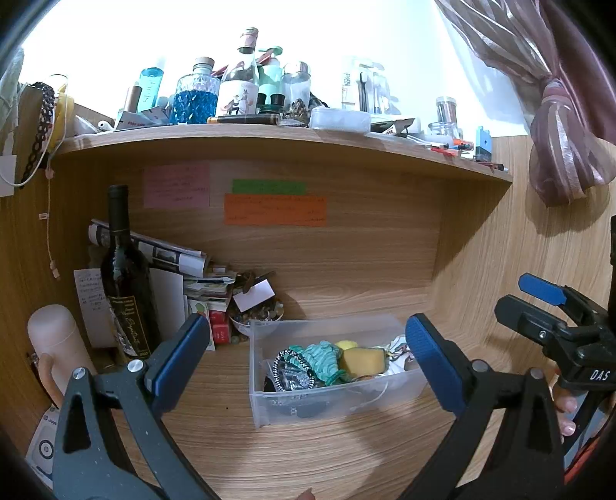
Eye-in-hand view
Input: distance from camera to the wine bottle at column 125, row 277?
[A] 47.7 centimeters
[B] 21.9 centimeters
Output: B
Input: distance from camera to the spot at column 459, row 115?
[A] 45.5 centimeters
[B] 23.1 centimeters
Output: A
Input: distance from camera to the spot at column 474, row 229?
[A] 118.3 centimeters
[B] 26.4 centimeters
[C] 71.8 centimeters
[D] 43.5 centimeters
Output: D
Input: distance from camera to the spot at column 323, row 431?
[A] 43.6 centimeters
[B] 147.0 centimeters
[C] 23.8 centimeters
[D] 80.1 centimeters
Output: C
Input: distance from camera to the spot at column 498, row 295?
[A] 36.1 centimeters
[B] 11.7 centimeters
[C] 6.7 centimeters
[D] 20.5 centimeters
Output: A
